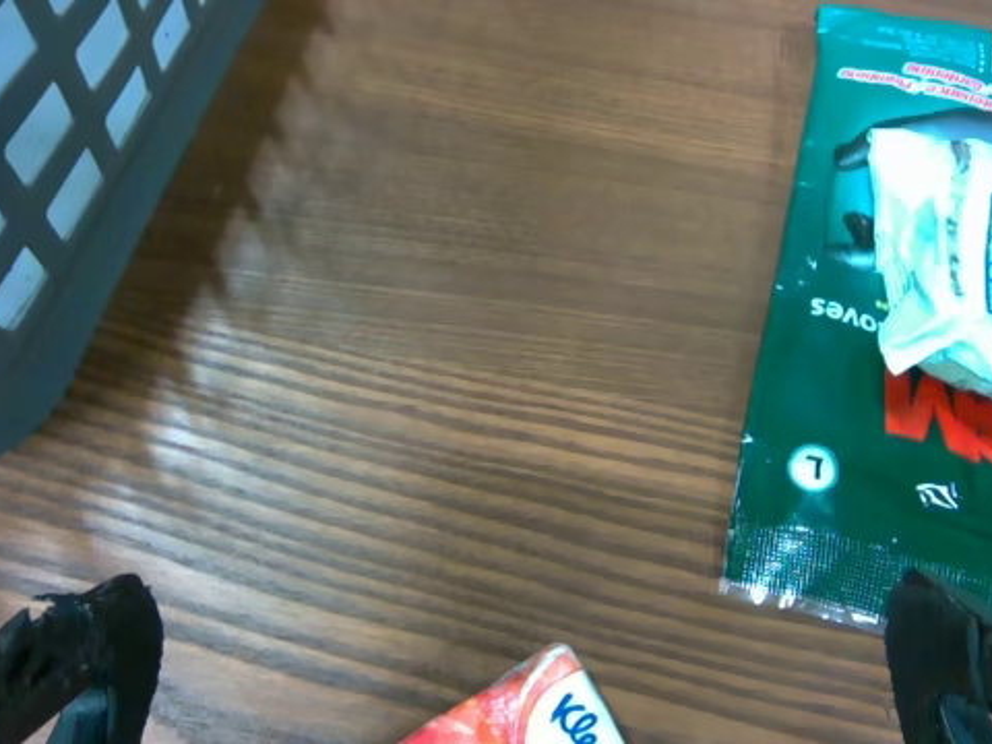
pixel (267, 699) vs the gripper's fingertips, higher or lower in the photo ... Lower.
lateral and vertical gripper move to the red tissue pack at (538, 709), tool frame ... 1 mm right, then 83 mm down.
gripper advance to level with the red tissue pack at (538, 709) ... 47 mm.
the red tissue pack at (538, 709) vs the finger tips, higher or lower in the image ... Lower.
